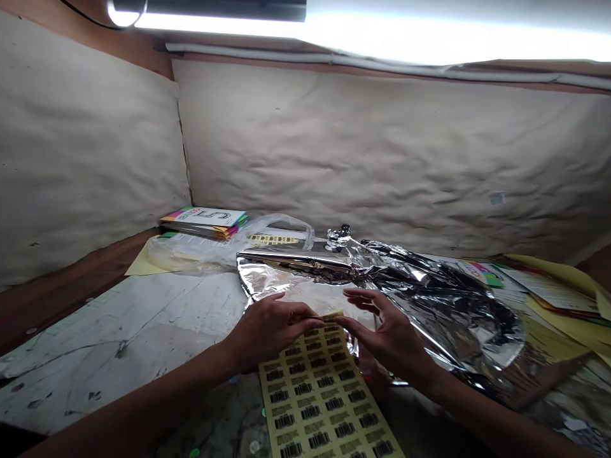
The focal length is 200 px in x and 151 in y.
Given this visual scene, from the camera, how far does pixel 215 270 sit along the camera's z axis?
1.476 feet

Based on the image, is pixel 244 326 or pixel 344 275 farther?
pixel 344 275

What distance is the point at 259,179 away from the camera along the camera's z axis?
1.907ft

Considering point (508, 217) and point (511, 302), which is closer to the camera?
point (511, 302)

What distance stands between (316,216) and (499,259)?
60.2 centimetres

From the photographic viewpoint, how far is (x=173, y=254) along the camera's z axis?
18.72 inches

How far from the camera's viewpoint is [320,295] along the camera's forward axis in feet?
1.425

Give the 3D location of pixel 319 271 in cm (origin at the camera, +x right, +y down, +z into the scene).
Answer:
(3.5, 14.5, 51.0)

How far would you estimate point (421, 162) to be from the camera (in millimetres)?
504

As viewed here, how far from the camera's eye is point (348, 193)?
578 millimetres

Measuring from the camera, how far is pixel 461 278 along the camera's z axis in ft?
1.559

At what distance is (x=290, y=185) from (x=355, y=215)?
0.763 feet

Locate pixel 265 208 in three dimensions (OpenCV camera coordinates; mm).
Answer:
(-133, -89, 644)

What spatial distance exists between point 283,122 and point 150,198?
0.419 metres

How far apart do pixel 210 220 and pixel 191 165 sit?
0.242 meters

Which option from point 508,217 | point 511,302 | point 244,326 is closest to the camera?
point 244,326

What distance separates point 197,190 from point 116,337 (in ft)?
1.733

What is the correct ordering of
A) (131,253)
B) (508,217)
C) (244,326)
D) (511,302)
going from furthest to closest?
(508,217) > (511,302) > (131,253) > (244,326)

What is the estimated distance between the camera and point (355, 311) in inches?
15.42

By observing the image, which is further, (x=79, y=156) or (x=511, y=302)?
(x=511, y=302)

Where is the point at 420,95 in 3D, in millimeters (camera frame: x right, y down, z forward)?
(231, -358, 416)

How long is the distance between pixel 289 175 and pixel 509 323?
635 millimetres

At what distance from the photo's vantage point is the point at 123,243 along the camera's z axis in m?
0.451
